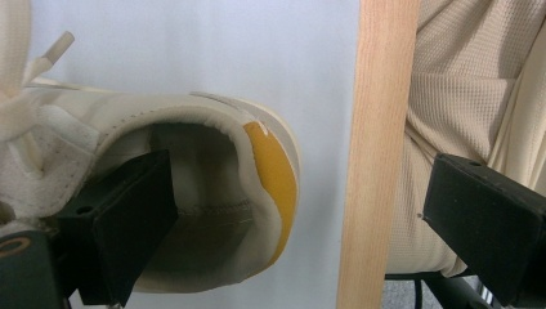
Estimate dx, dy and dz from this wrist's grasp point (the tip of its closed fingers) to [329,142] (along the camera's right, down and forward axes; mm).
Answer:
(19, -14, 29)

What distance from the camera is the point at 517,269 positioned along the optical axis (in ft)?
0.209

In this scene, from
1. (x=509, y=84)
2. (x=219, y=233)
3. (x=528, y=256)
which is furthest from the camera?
(x=509, y=84)

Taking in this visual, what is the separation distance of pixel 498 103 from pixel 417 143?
62 mm

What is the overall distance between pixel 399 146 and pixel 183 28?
132mm

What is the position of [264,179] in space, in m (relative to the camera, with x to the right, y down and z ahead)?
(-0.003, 0.007, 0.082)

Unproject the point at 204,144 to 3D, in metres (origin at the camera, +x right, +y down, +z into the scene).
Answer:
(-0.029, -0.004, 0.116)

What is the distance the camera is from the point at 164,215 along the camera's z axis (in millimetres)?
88

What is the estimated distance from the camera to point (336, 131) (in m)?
0.142

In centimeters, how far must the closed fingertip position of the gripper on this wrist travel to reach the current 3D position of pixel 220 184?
4.1

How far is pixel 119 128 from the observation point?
0.073 m

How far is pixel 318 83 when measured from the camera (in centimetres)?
13.5

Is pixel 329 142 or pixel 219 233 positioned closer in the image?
pixel 219 233

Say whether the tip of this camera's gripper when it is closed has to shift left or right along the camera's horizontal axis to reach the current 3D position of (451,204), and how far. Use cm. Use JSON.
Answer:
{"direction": "right", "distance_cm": 4.4}

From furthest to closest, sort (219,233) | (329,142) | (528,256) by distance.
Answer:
(329,142)
(219,233)
(528,256)

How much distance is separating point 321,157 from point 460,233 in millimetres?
73

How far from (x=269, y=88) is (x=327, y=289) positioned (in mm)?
122

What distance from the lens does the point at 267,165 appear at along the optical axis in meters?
0.081

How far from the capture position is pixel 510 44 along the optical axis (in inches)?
7.96

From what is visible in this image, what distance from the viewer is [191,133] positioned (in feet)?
0.370

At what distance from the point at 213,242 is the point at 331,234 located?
3.06 inches

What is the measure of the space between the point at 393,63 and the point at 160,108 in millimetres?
132

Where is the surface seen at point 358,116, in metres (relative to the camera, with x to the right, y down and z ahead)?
(0.047, -0.021, 0.154)

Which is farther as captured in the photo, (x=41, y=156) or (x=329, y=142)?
(x=329, y=142)

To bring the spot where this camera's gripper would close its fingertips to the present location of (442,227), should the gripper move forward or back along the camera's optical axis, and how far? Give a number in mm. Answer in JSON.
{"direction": "back", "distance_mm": 25}

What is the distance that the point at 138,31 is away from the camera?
4.68 inches
